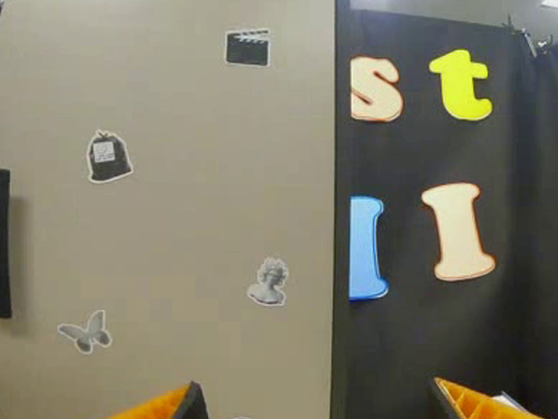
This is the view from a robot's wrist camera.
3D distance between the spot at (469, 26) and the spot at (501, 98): 0.330 meters
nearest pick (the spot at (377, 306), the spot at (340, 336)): The spot at (340, 336)
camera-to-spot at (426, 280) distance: 1.170 meters
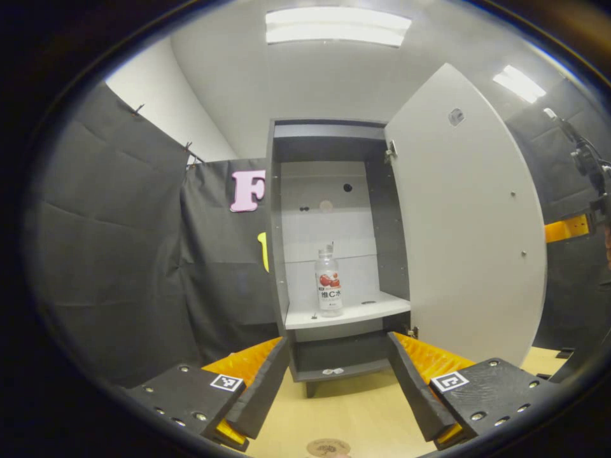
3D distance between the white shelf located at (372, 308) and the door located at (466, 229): 0.354 meters
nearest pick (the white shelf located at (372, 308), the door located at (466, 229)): The door
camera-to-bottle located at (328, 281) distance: 0.502 meters
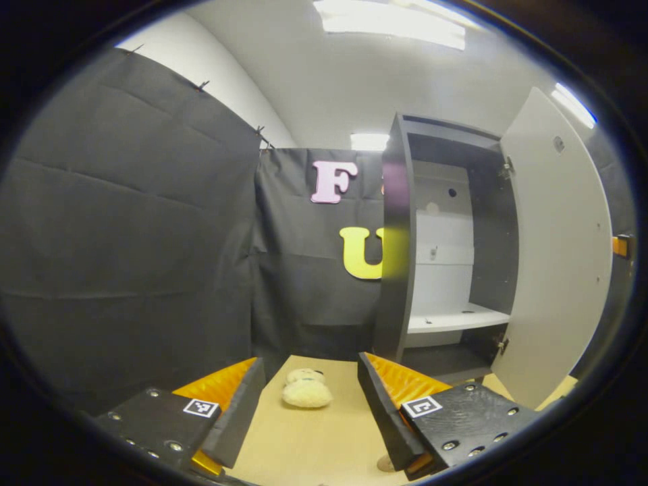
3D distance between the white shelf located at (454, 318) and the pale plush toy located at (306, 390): 0.479 meters
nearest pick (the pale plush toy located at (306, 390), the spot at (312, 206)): The pale plush toy located at (306, 390)
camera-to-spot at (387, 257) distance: 0.692 meters
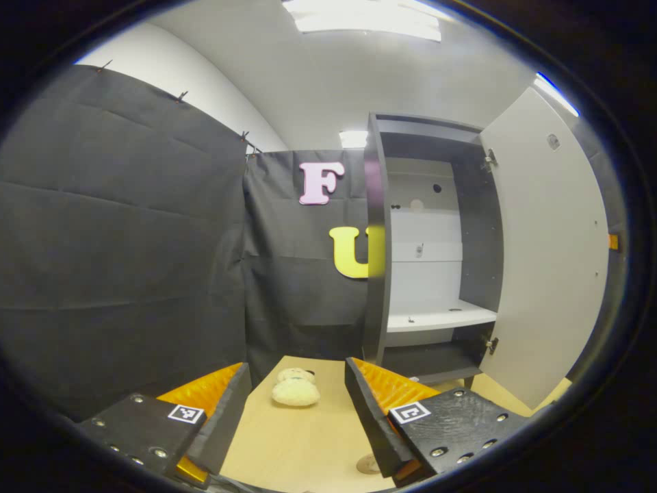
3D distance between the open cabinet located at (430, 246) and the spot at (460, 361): 0.496 meters
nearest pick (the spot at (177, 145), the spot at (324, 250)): The spot at (177, 145)
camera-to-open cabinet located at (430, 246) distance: 0.784 meters
